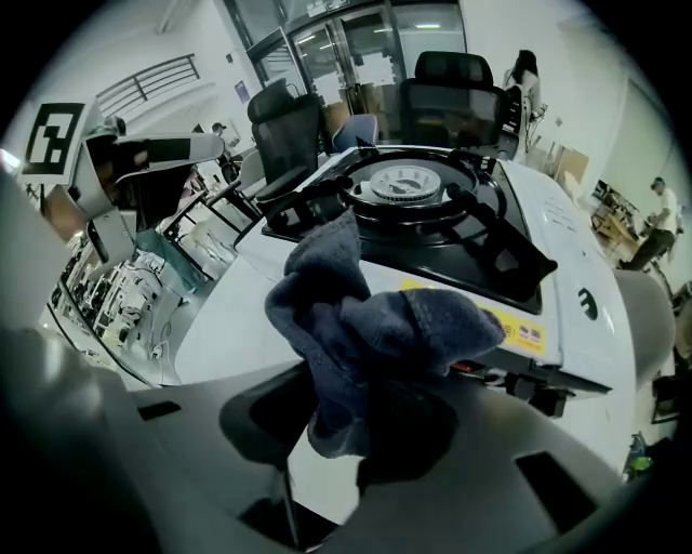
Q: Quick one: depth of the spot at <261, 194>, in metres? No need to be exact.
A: 0.47 metres.
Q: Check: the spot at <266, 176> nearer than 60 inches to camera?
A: Yes.
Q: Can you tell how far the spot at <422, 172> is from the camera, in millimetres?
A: 139 millimetres.
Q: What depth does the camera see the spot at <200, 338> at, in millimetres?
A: 196 millimetres.
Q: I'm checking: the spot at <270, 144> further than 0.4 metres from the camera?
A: Yes.
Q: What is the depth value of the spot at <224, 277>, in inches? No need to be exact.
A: 10 inches.
